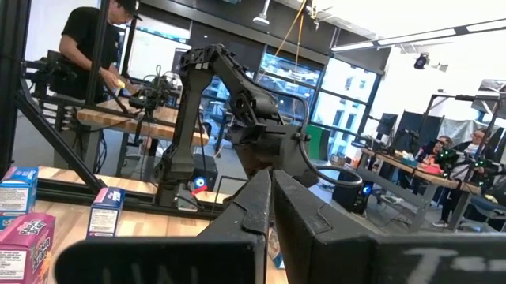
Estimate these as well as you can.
If the camera pans right, does the pink Raisin Bran cereal box seen at x=27, y=236 leave the frame later or earlier than whatever is at the centre right now? Return JSON.
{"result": "earlier"}

Nudging the pink Raisin Bran cereal box seen at x=27, y=236 so it sits further from the image's vertical centre line means moving it which way, right or left? Return JSON.
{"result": "left"}

